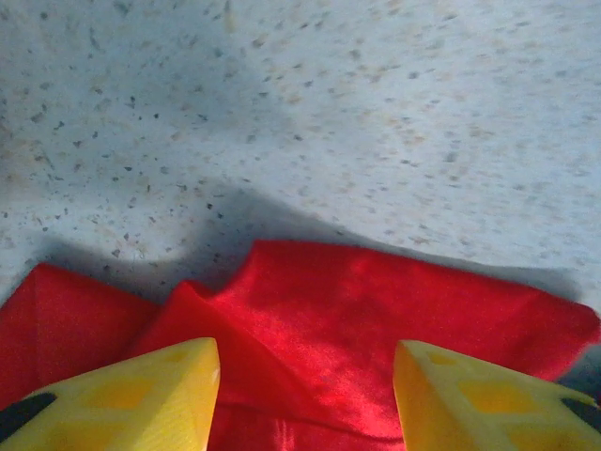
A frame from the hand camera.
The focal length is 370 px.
[request] For this image, is the spot at pixel (518, 63) less than 30 cm away from the camera? Reply YES or NO.
[reply] YES
[request] Would you say the spot at pixel (160, 378) or the spot at pixel (96, 77) is farther from the camera?
[reply] The spot at pixel (96, 77) lies farther out.
[request] Depth check: which is nearer the camera, the spot at pixel (288, 224) or the spot at pixel (455, 360)?
[reply] The spot at pixel (455, 360) sits closer.
[request] camera to the spot at pixel (46, 205) distance pls
(in cm)
[reply] Estimated at 11.8 cm.
[request] Report the depth value at the spot at pixel (171, 396). (in cm)
[reply] About 6.4 cm.
[request] how far away is the spot at pixel (171, 396) from the spot at pixel (160, 378)
(in cm)
[reply] Roughly 0.7 cm.
[request] Straight-line distance, the spot at pixel (96, 77) to the spot at pixel (46, 205)? (in cm)
[reply] Straight line: 4.4 cm.
